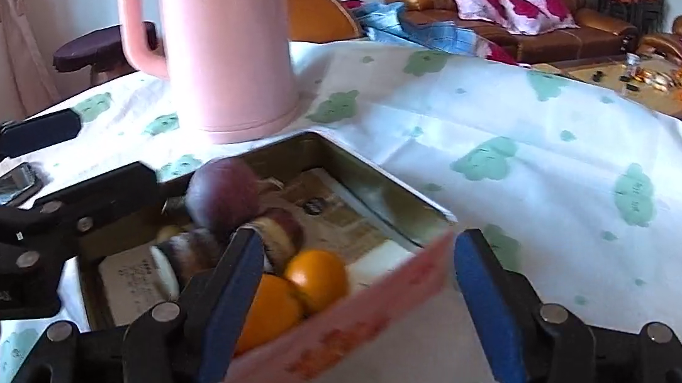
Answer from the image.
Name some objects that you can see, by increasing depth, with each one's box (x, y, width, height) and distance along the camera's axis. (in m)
orange fruit: [233, 274, 70, 82], 0.147 m
orange fruit: [284, 249, 65, 65], 0.191 m
purple stool: [53, 21, 106, 65], 1.553 m
pink floral pillow: [476, 38, 43, 27], 1.567 m

